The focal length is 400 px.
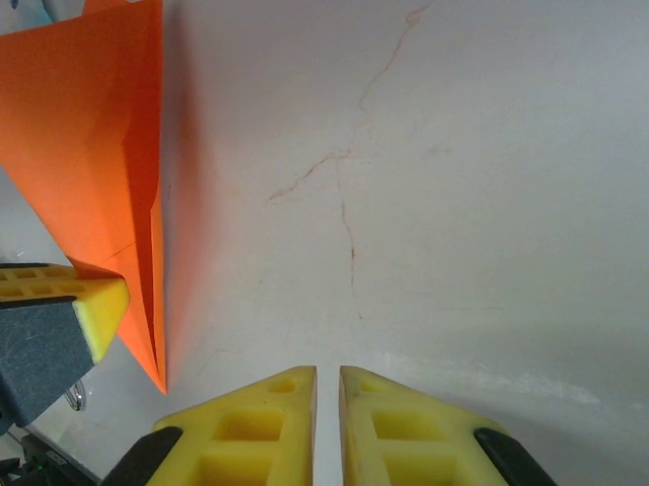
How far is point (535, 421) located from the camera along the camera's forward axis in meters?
0.113

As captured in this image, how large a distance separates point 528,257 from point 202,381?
180 millimetres

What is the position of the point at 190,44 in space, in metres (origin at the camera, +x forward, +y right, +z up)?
(0.181, -0.061, 0.091)

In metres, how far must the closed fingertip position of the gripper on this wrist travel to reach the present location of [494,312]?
0.055

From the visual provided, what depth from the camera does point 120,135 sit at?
0.592 ft

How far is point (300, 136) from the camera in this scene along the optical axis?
0.149 meters

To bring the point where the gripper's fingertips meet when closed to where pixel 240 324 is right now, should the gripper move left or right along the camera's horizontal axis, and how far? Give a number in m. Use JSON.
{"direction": "left", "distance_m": 0.040}

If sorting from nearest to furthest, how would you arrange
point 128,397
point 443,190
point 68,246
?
point 443,190
point 68,246
point 128,397

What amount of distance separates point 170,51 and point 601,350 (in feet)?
0.684

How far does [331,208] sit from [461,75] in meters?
0.061

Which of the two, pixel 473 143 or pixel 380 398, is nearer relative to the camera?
pixel 380 398

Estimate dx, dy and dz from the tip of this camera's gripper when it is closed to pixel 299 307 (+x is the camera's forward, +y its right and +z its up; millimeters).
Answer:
(69, -11, 7)

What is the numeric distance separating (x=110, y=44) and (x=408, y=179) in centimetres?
14.3

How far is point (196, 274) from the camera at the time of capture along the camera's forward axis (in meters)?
0.206

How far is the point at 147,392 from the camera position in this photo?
0.862 feet

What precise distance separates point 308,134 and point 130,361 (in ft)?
0.709

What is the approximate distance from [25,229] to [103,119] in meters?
0.267

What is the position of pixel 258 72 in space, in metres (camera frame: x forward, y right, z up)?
(0.158, -0.026, 0.068)

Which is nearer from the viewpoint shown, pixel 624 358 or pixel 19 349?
pixel 624 358

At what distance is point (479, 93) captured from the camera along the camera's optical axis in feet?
0.356

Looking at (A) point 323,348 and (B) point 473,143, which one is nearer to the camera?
(B) point 473,143

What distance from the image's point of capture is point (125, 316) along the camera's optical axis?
8.34 inches

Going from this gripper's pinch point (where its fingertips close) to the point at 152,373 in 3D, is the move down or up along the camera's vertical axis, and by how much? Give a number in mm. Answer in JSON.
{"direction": "down", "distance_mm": 42}

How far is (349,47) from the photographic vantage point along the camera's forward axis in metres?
0.131

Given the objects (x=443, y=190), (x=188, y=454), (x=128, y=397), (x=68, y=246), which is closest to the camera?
(x=188, y=454)

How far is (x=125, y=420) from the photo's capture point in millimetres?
294

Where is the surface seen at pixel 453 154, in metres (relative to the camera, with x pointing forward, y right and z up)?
(0.116, 0.038, 0.026)
